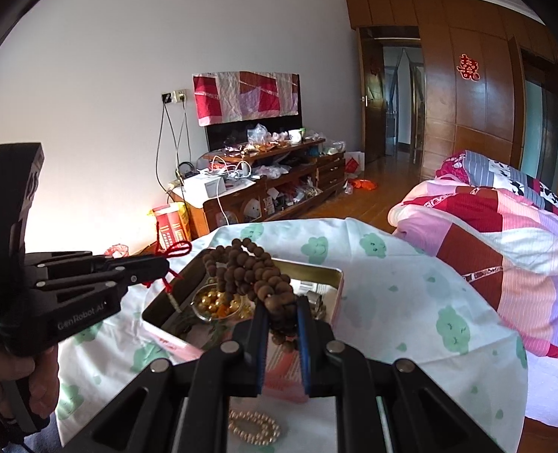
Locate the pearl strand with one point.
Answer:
(255, 427)

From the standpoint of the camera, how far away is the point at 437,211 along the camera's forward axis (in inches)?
19.77

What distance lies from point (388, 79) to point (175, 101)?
370.6cm

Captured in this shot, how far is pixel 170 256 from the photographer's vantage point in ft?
0.59

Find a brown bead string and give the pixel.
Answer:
(249, 269)

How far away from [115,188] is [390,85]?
169.37 inches

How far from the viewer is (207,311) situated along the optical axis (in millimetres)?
248

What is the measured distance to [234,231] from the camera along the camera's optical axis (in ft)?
1.38

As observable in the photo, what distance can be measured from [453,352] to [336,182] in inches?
77.98

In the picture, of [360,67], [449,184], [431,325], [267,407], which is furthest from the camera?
[360,67]

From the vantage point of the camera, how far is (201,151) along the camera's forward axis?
147.5cm

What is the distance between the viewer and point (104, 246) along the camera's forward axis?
3.832 ft

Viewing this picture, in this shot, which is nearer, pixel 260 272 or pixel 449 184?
pixel 260 272

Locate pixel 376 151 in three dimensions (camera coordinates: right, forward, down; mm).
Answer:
(1504, 3228, -1184)

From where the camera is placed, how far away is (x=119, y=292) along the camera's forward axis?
0.351 ft

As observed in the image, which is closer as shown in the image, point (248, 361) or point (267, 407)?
point (248, 361)

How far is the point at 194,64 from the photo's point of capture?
1.20 m

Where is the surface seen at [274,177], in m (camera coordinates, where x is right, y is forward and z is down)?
(-0.028, 1.449, -0.314)

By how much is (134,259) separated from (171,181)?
142.8 cm
